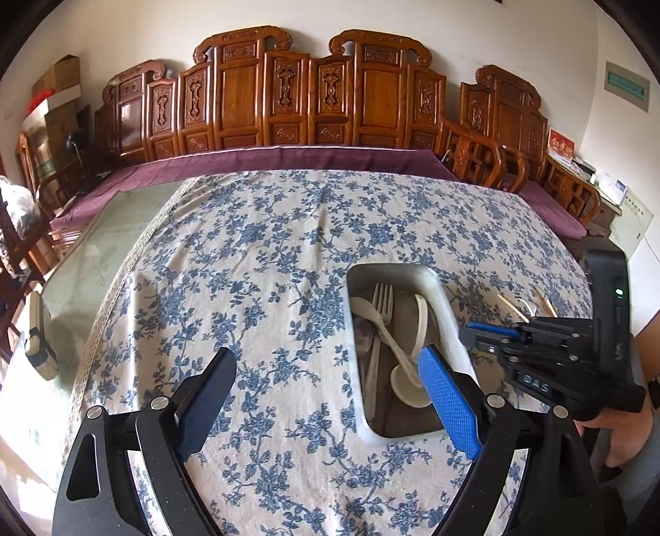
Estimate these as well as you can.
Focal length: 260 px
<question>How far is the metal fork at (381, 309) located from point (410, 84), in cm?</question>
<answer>about 124.6 centimeters</answer>
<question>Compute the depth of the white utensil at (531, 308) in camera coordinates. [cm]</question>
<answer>about 32.9 centimeters</answer>
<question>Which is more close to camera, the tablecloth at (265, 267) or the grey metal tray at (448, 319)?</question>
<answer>the grey metal tray</answer>
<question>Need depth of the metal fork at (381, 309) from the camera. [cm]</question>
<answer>about 32.7 centimeters</answer>
